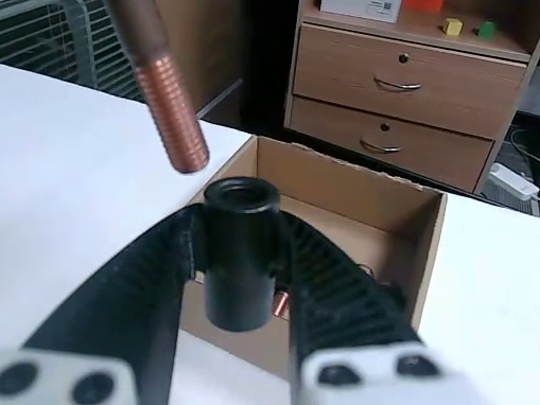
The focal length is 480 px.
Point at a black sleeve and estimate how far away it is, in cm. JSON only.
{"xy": [240, 288], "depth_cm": 13.0}
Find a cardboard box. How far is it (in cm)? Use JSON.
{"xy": [342, 182], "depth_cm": 38.0}
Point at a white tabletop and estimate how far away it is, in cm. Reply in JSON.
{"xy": [2, 140], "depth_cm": 45.4}
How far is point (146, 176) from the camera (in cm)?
42.4
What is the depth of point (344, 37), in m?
1.134
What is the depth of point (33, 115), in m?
0.495
